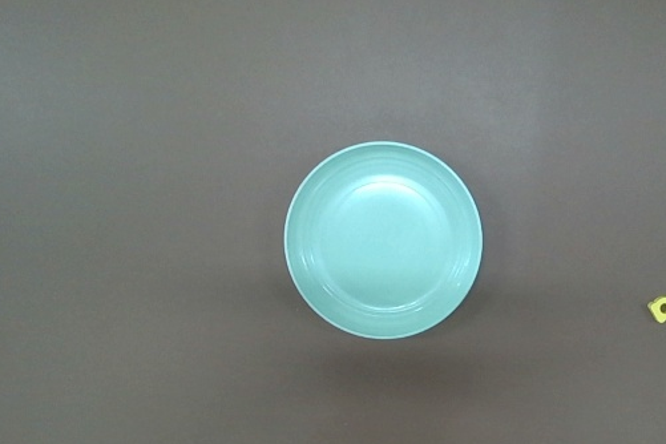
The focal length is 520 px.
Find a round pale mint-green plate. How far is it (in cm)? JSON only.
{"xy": [382, 242], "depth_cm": 53.3}
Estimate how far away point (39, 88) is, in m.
0.518
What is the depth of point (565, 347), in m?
0.555
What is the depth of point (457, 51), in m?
0.506
